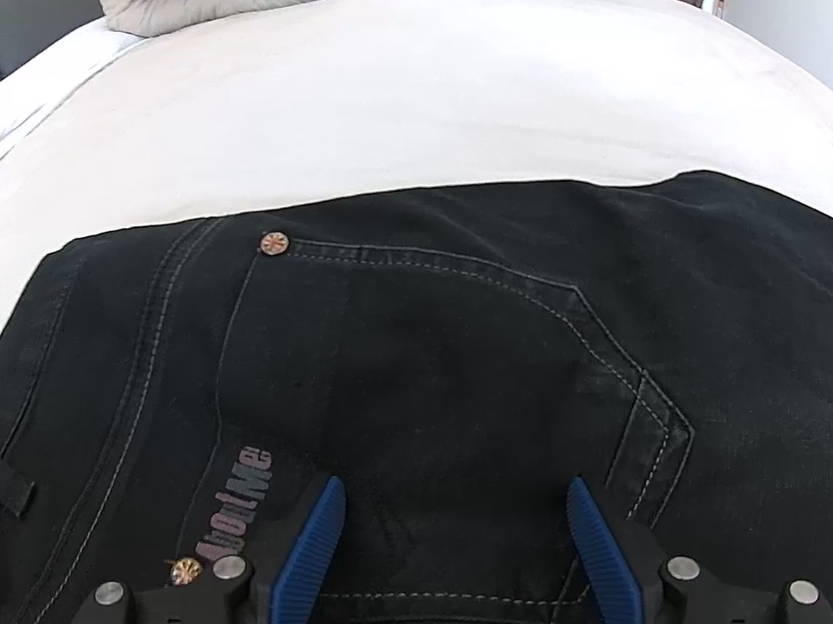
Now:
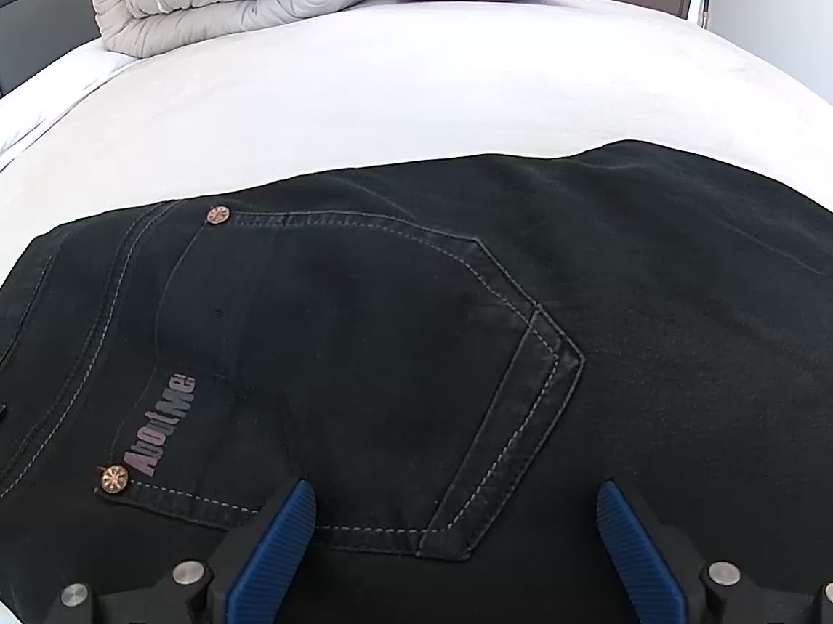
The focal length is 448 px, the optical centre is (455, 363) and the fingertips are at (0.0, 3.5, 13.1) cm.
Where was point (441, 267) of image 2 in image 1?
[545, 328]
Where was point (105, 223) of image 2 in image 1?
[132, 245]
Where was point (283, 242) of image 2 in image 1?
[358, 285]
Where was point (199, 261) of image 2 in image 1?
[259, 307]
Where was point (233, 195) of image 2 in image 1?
[283, 213]
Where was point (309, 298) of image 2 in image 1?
[400, 364]
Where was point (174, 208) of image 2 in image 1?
[217, 230]
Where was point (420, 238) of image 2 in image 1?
[519, 289]
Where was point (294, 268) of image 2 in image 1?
[377, 322]
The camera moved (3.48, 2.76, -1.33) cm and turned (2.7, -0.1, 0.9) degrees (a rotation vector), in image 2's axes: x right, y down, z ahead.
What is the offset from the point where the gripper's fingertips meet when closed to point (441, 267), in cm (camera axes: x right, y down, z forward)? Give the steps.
In image 1: (545, 328)
Lens distortion: small
With the camera's turn undone = (545, 328) rotated by (-2.7, 0.1, -0.9) degrees = (545, 348)
Disparity in x = 545 - 441 = 104 px
Pixels from centre = 545 - 455 = 90 px
Depth = (focal length * move right - pixels from centre * move ahead) / disparity = (448 * 3.48 - 90 * (-1.33)) / 104 = (1559.04 - (-119.7)) / 104 = 1678.74 / 104 = 16.1 cm
Right of the camera = (x - centre x) * depth / focal length = (441 - 455) * 16.1 / 448 = -0.5 cm
Down from the camera = (y - centre y) * depth / focal length = (267 - 363) * 16.1 / 448 = -3.5 cm
From the fingertips = (right, down, depth) - fingertips = (-0.5, -3.5, 16.1) - (0.0, 3.5, 13.1) = (-0.5, -7.0, 3.0) cm
Between the fingers? no
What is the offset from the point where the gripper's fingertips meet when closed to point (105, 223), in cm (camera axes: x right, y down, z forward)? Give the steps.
In image 1: (132, 245)
Lens distortion: too large to triangulate
Depth ≈ 15.8 cm
Right of the camera ≈ -16.8 cm
Down from the camera ≈ -6.7 cm
From the fingertips = (right, down, depth) - fingertips = (-16.8, -6.7, 15.8) - (0.0, 3.5, 13.1) = (-16.8, -10.2, 2.7) cm
Between the fingers? no
